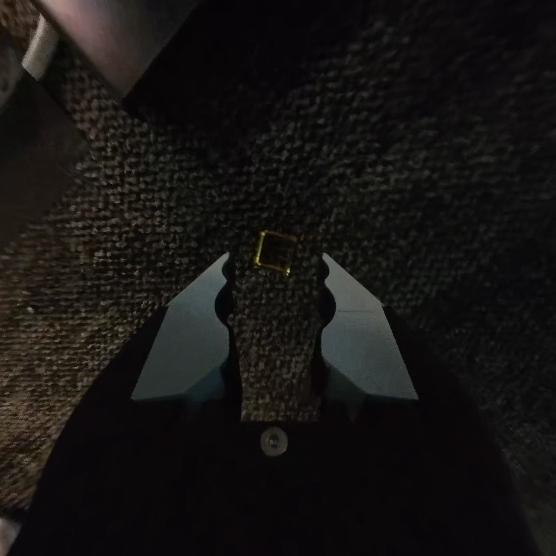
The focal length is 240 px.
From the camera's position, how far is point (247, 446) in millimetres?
50

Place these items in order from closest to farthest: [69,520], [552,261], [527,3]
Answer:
1. [69,520]
2. [527,3]
3. [552,261]

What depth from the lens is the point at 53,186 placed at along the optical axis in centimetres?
17.8

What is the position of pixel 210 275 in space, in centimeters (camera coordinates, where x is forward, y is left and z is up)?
(11.1, 3.2, 0.2)

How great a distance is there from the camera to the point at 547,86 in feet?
0.446

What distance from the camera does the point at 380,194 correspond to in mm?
162

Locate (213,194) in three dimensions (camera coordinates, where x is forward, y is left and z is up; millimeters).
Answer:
(171, 46, 61)

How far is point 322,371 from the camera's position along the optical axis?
7.2 centimetres

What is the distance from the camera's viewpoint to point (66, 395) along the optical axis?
0.789 ft

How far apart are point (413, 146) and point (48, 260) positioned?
11.43 inches

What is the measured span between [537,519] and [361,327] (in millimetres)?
351

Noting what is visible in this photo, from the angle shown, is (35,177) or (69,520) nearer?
(69,520)

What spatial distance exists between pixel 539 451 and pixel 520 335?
124 millimetres

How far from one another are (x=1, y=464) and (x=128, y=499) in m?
0.421

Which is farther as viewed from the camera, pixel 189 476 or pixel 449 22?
pixel 449 22

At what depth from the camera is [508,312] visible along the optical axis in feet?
0.586

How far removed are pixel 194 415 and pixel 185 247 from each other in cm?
14.1

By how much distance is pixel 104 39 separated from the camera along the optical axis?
0.428 feet

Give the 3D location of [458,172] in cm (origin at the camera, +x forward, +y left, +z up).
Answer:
(15.4, -11.8, 6.9)

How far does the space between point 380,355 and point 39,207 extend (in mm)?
256

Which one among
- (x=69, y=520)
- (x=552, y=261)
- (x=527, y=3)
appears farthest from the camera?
(x=552, y=261)

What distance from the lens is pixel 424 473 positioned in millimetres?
46

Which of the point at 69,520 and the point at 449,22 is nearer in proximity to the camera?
the point at 69,520
